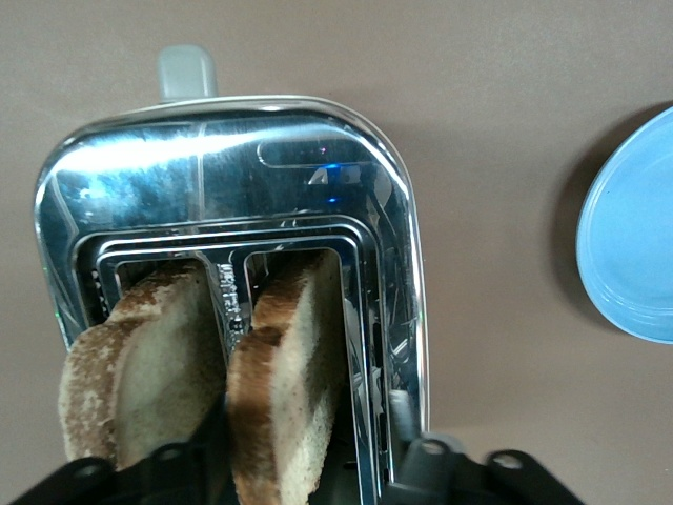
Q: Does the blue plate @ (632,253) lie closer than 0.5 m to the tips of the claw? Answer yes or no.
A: Yes
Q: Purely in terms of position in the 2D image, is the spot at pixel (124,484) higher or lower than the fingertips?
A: Lower
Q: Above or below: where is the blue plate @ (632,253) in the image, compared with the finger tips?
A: Above
